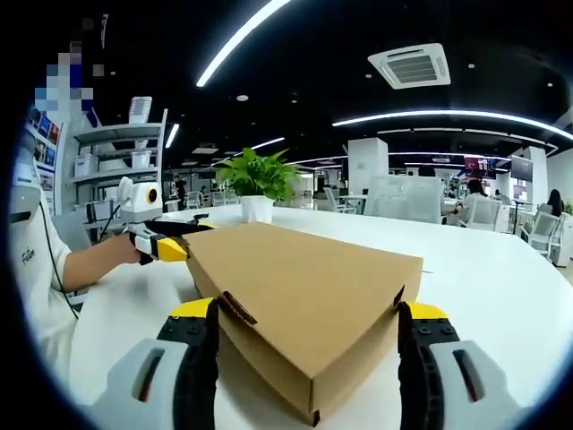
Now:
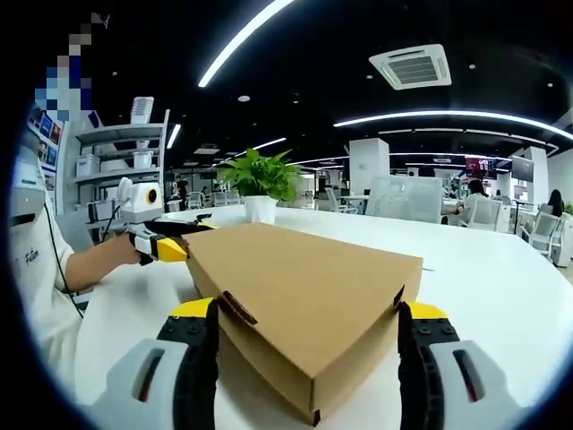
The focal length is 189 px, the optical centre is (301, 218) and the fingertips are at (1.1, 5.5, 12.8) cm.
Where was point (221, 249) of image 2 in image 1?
[220, 249]
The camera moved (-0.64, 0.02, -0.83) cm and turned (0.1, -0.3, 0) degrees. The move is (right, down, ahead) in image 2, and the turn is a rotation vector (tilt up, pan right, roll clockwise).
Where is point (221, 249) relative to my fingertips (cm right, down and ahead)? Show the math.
Match in image 1: (220, 249)
Lens distortion: small
Without the rotation = (220, 249) rotated by (-0.1, 0.3, 0) degrees = (221, 249)
Shift in x = 221 - 221 = 0 px, too small to triangulate
Estimated depth ~ 19.8 cm
Right of the camera ~ -9.0 cm
Down from the camera ~ 3.5 cm
From the fingertips = (right, down, depth) - fingertips = (-9.0, 3.5, 19.8) - (1.1, 5.5, 12.8) = (-10.1, -2.0, 7.0) cm
Between the fingers? no
